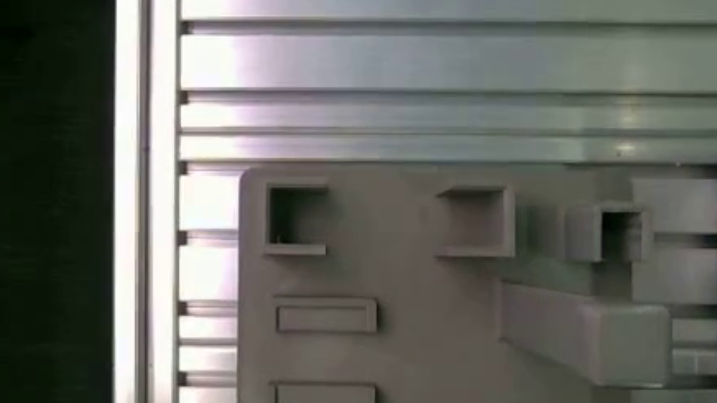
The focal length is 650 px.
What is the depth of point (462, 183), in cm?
32.6
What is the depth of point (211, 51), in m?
0.370
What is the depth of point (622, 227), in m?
0.338
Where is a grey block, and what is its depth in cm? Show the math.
Pixel: (615, 342)
Edges: (578, 372), (590, 297)
Size in the image = sqrt((590 - 578)**2 + (372 - 297)**2) = 76 px
Physical size ~ 2.7 cm
Depth = focal length * physical size / size in the image = 650 * 2.7 / 76 = 23.1 cm
